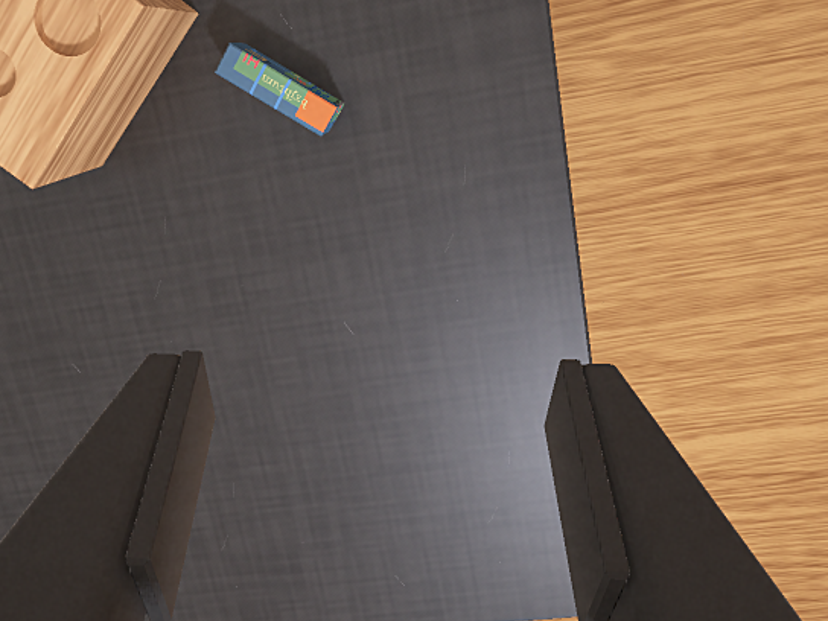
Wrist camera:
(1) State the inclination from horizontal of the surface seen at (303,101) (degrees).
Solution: 1
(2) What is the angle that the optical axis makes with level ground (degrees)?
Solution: 71
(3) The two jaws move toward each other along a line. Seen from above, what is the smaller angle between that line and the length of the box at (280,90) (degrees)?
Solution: 29
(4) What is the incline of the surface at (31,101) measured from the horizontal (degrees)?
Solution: 0
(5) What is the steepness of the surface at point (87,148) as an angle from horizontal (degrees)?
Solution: 90
